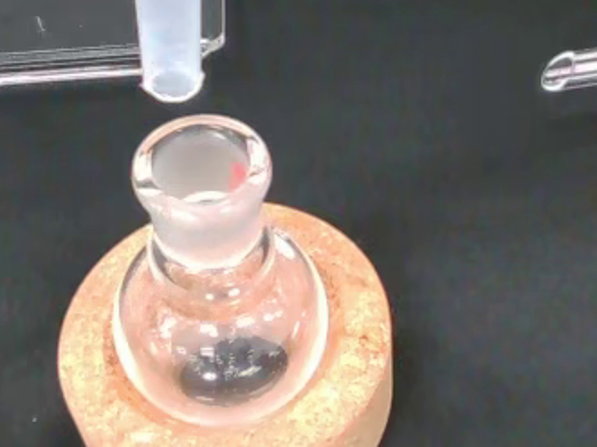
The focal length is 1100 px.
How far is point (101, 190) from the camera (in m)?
0.33
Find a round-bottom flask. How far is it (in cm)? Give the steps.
Location: (222, 307)
Edge pixels: (127, 270), (316, 270)
Apparent size = 316 − 127 = 189 px
Actual size ≈ 4.3 cm
Depth = focal length × actual size / apparent size = 1100 × 4.3 / 189 = 25.0 cm
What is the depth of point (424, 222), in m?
0.32
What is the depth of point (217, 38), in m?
0.37
